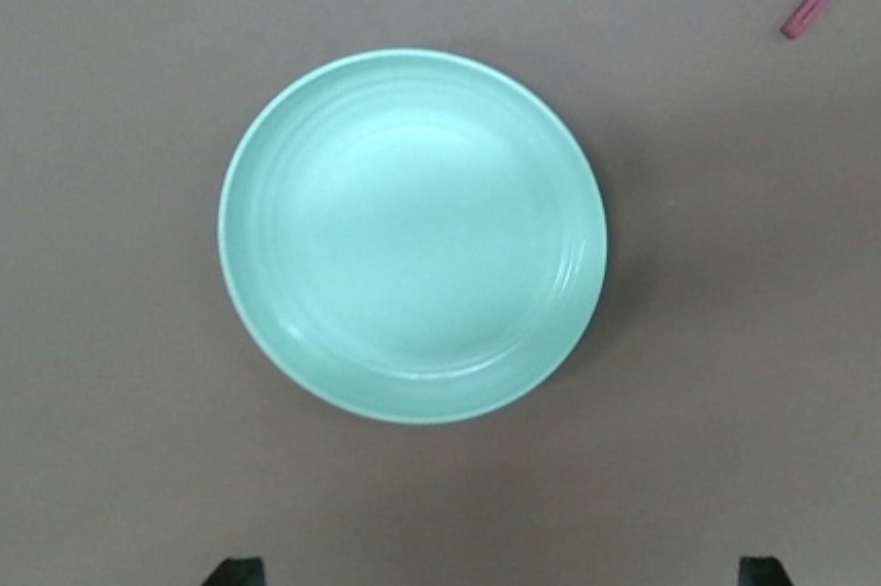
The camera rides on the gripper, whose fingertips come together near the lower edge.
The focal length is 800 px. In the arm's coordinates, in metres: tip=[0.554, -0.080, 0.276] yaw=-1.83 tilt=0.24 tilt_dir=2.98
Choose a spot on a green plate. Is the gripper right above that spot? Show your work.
Green plate: at (413, 234)
Where the gripper would land: (522, 226)
Error right in the picture: about -0.057 m
Error up in the picture: about -0.002 m
Picture right, in the arm's axes = (cos(yaw), sin(yaw)) = (cos(-1.83), sin(-1.83)) = (-0.256, -0.967)
Picture up, in the arm's axes = (-sin(yaw), cos(yaw)) = (0.967, -0.256)
Move = error right * picture right + error up * picture up = -0.057 * (-0.256, -0.967) + (-0.002) * (0.967, -0.256) = (0.013, 0.056) m
Goal = tip + move = (0.554, -0.080) + (0.013, 0.056) = (0.567, -0.024) m
Length of the move = sqrt(0.013^2 + 0.056^2) = 0.057 m
Lined up (within 0.02 m)? 0.057 >= 0.02, so no
